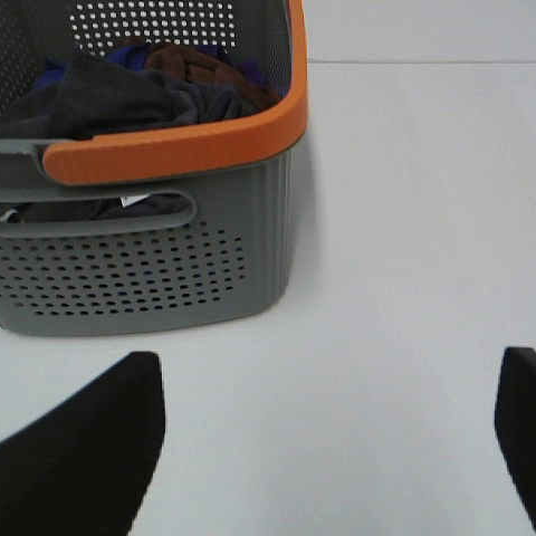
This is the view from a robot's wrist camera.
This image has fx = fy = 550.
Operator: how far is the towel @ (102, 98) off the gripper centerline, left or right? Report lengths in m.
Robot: left by 0.164
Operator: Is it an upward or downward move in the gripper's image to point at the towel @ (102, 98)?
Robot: up
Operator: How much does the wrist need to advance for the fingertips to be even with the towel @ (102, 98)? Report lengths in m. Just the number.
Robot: 0.323
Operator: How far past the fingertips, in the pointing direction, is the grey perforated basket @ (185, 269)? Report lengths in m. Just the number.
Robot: 0.245
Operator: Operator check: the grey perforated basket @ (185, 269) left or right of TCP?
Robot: left
